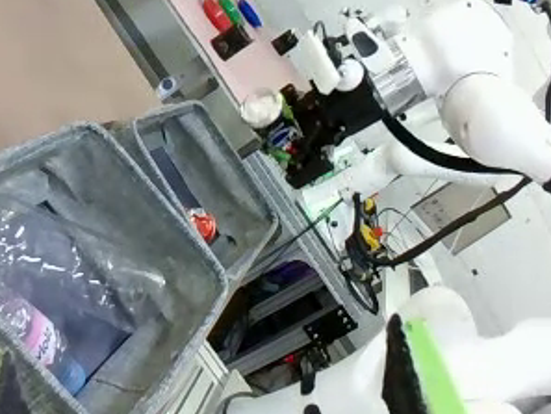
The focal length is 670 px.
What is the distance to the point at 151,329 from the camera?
2.169ft

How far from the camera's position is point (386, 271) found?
2.379 meters

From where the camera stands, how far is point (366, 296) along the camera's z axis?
2.155 meters

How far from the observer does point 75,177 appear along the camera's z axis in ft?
2.194

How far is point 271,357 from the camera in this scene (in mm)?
2154

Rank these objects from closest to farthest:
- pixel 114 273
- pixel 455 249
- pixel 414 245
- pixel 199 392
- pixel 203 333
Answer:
pixel 203 333 < pixel 114 273 < pixel 199 392 < pixel 414 245 < pixel 455 249

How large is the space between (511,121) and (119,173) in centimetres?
42.7

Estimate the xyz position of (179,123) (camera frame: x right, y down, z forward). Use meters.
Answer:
(-0.142, -0.124, 0.986)

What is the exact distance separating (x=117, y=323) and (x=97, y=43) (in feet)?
1.636

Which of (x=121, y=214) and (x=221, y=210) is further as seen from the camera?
(x=221, y=210)

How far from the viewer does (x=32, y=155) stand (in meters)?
0.559

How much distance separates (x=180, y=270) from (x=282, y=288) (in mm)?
1985

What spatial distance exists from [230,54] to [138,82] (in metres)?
0.943

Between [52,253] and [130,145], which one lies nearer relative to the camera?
[52,253]

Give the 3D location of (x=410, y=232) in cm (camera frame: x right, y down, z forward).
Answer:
(54.4, 10.6, 266.5)

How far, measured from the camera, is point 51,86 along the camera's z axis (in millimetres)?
788

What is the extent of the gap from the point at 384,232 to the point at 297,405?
4.970 feet

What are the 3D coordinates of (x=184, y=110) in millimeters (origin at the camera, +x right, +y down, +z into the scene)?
(-130, -139, 958)

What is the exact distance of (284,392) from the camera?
3.176 ft

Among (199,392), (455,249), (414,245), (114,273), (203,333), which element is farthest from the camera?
(455,249)

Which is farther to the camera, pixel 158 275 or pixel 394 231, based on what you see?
pixel 394 231

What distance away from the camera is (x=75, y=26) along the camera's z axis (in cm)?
93.0

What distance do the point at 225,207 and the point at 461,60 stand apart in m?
0.417
